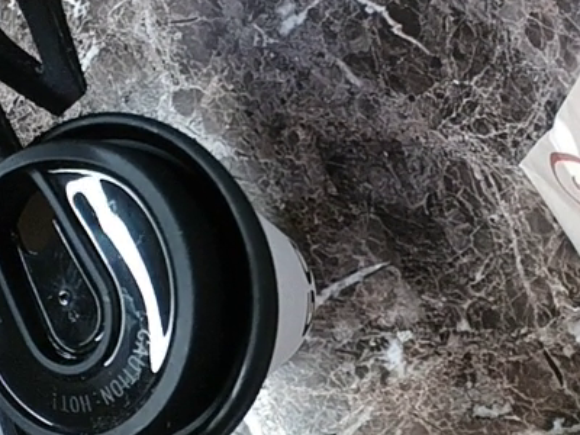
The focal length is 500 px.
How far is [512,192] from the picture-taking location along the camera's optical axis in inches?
7.64

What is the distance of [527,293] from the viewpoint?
0.611ft

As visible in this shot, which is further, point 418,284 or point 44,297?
point 418,284

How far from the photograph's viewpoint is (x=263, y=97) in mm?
231

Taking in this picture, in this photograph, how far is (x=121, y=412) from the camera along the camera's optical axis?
9.2 centimetres

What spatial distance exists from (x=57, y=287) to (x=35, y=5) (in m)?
0.09

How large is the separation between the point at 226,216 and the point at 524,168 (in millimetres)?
141

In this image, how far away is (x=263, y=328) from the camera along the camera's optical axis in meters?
0.10

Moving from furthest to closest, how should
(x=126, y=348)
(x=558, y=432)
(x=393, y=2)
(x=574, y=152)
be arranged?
(x=393, y=2)
(x=558, y=432)
(x=574, y=152)
(x=126, y=348)

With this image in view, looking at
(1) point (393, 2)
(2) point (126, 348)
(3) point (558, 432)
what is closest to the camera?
(2) point (126, 348)

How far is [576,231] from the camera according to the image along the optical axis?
0.552 feet

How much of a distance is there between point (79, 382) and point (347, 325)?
12.8 cm

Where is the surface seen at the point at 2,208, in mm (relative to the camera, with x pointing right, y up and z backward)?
(-69, 2, -106)

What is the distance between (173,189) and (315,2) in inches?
6.71

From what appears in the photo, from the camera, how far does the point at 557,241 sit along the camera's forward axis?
0.19 m

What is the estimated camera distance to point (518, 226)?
0.19m

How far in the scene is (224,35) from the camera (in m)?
0.24

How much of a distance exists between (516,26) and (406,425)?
0.18 meters

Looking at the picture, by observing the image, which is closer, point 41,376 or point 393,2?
point 41,376

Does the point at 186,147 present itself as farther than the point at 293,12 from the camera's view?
No

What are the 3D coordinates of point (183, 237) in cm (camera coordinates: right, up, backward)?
(-2.0, -0.4, -9.4)

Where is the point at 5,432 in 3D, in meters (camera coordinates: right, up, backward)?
(-0.167, -0.130, -0.242)

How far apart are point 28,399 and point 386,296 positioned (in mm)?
144
